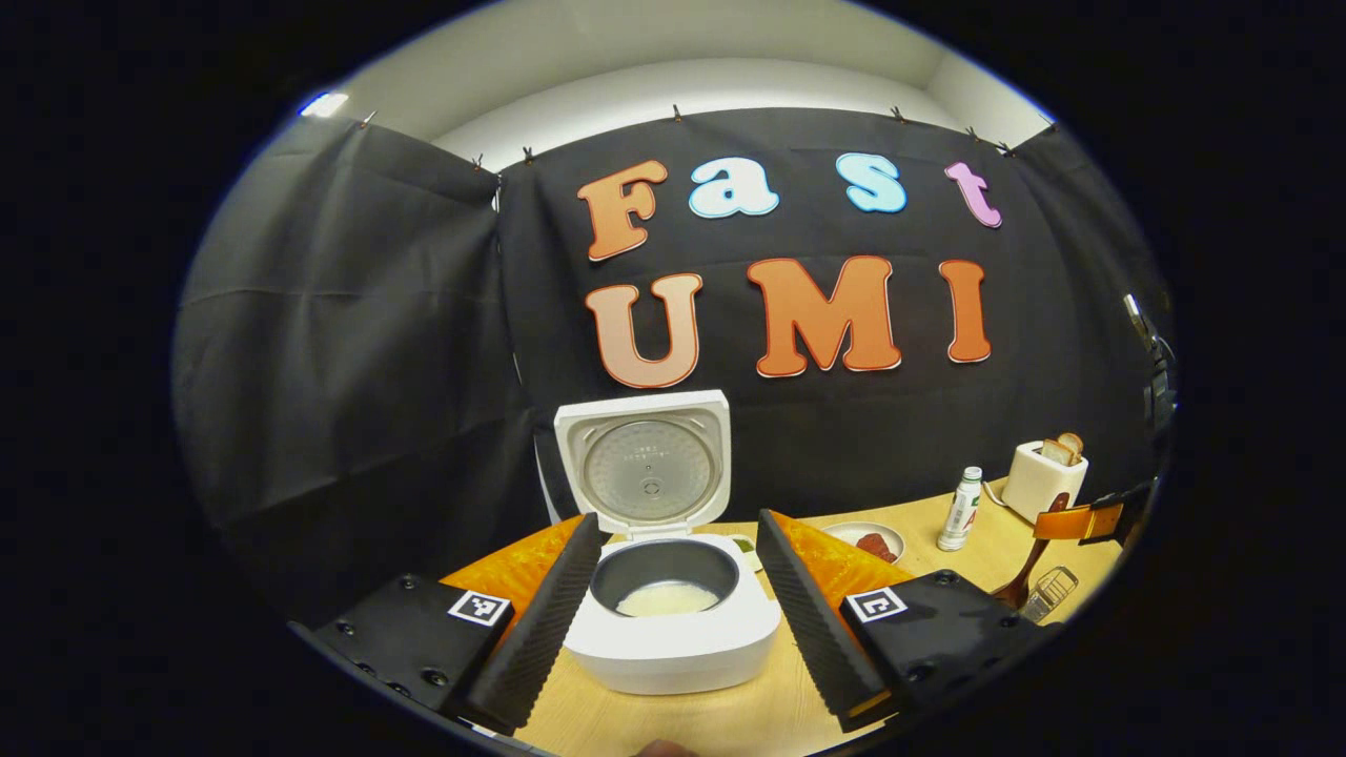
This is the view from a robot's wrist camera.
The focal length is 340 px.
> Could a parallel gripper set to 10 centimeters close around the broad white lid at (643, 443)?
no
